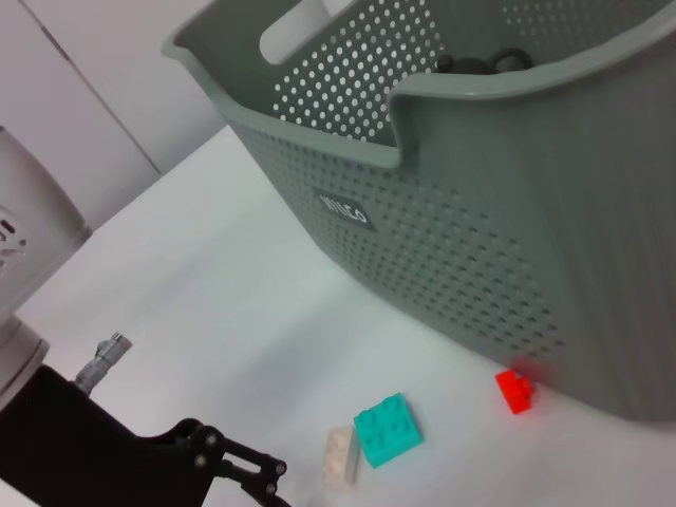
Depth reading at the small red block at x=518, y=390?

Approx. 32.6 cm

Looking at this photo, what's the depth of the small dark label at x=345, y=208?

Approx. 34.2 cm

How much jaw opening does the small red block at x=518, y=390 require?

Approx. 1.4 cm

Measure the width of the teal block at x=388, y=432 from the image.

Approx. 3.1 cm

